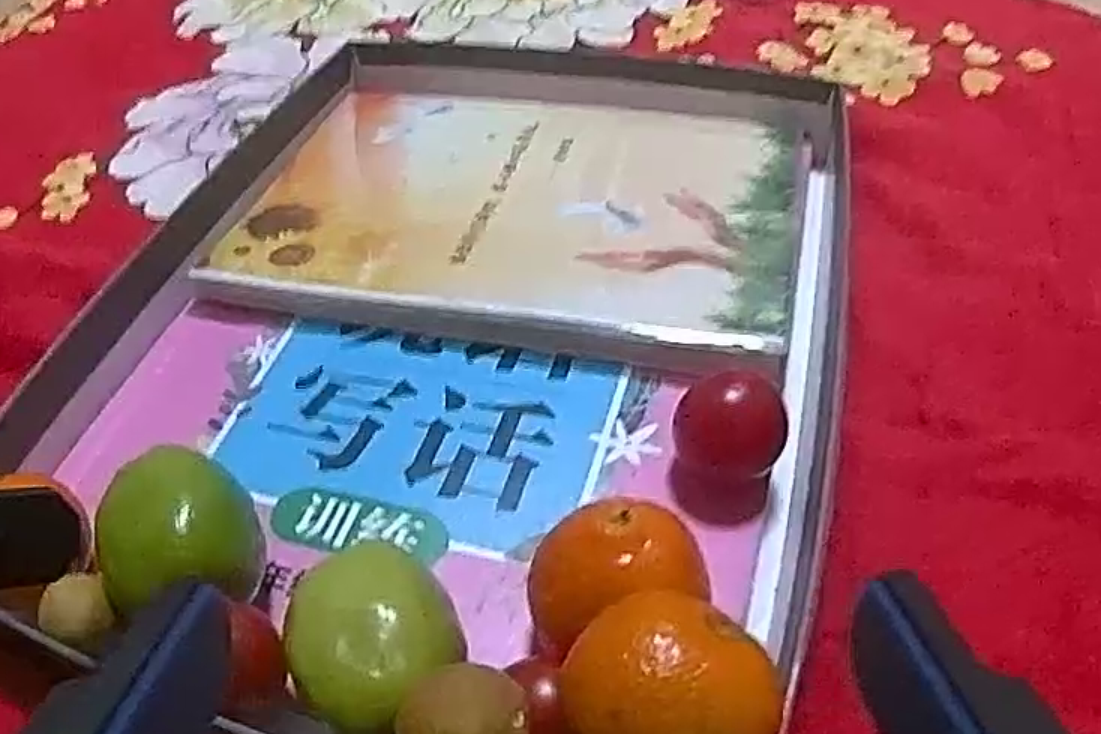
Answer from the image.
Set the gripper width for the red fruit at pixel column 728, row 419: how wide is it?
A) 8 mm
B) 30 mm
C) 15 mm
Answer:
B)
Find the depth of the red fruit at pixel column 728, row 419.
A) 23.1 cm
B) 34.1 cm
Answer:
A)
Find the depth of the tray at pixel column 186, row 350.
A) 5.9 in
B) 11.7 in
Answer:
B)
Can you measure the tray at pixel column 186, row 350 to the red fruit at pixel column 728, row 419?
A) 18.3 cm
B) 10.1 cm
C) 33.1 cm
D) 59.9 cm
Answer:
A)
